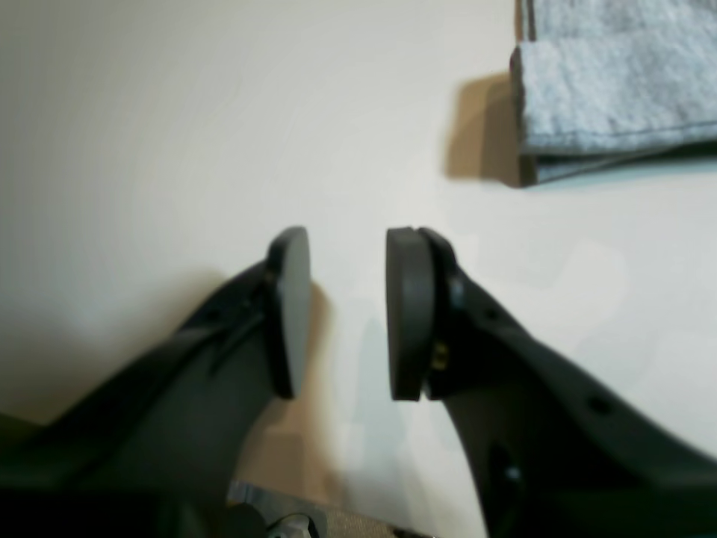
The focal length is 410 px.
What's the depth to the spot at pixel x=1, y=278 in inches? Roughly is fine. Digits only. 10
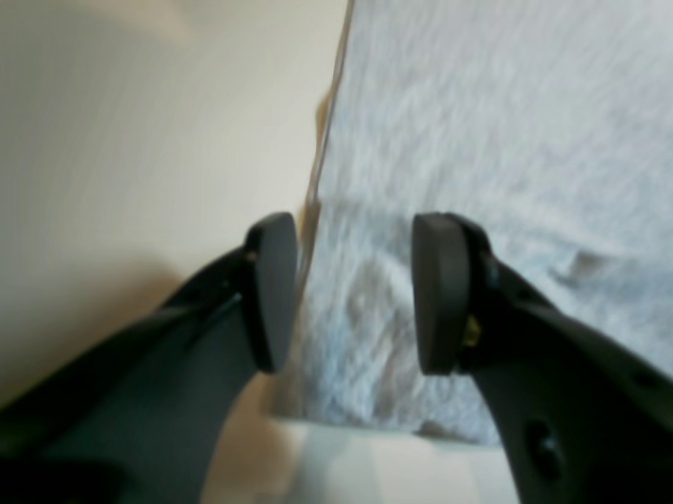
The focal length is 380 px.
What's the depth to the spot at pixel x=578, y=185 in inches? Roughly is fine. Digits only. 8
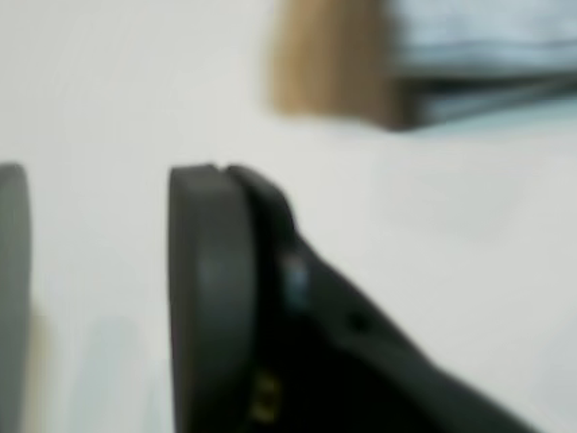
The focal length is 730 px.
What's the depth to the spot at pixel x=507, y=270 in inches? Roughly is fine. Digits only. 6
